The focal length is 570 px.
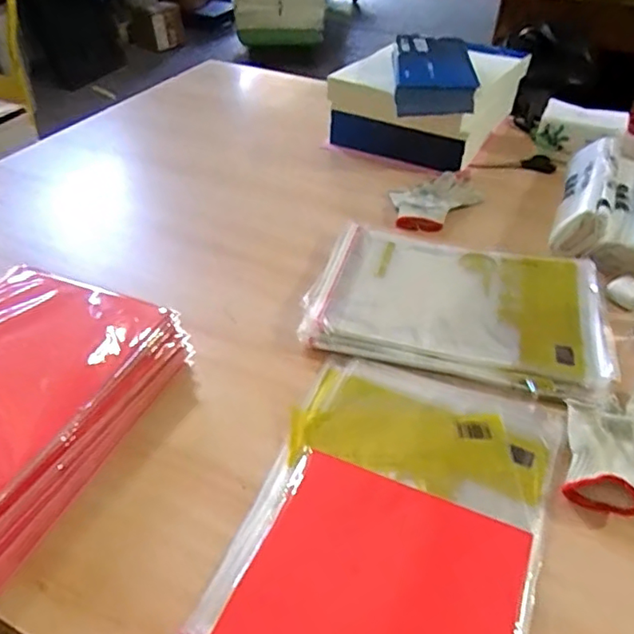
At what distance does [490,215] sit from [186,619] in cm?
72.5

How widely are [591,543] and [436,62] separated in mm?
778

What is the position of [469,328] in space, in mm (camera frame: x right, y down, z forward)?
(180, 14, 672)

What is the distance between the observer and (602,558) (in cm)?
48.5

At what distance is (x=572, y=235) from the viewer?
79.1cm

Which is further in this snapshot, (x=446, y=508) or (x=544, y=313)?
(x=544, y=313)

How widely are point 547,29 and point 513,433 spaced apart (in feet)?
7.215

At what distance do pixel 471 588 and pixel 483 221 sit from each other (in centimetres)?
59.5

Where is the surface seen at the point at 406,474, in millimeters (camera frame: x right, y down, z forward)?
(85, 149, 536)

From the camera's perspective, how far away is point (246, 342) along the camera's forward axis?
0.668 meters

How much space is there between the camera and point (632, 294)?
2.395ft

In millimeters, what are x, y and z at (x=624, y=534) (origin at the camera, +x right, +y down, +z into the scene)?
(270, 191, 499)

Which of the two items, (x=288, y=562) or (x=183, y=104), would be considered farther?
(x=183, y=104)

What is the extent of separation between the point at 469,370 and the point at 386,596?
266 millimetres

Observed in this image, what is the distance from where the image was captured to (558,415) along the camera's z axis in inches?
22.89

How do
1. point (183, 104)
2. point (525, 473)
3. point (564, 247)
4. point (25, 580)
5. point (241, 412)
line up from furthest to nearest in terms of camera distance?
point (183, 104) > point (564, 247) > point (241, 412) > point (525, 473) > point (25, 580)

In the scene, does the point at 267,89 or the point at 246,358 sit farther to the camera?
the point at 267,89

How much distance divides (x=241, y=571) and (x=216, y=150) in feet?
2.463

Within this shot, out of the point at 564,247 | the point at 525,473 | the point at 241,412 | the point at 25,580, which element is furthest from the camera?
the point at 564,247

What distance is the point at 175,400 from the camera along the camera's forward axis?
60.3 cm

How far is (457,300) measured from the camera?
0.714 m

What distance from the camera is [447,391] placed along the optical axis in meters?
0.606

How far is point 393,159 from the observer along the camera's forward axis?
103.4 centimetres
